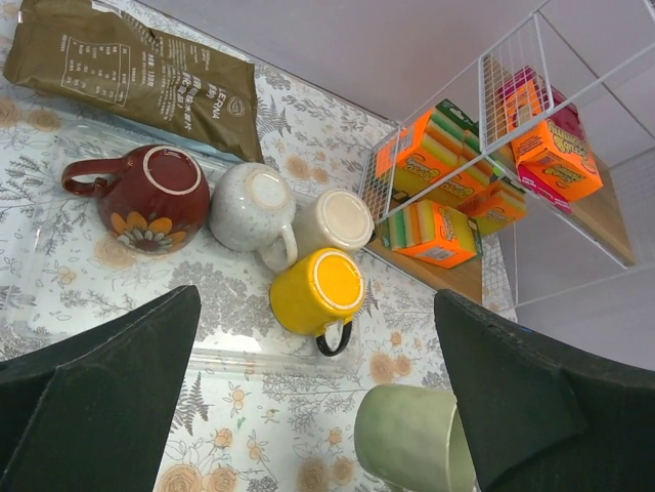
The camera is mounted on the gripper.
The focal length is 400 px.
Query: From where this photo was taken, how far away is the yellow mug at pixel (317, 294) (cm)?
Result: 43.1 centimetres
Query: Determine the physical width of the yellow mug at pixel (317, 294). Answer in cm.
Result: 9.2 centimetres
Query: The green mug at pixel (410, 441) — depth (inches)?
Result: 12.4 inches
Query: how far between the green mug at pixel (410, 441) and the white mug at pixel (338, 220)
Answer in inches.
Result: 10.1 inches
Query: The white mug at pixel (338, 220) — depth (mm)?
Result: 485 millimetres
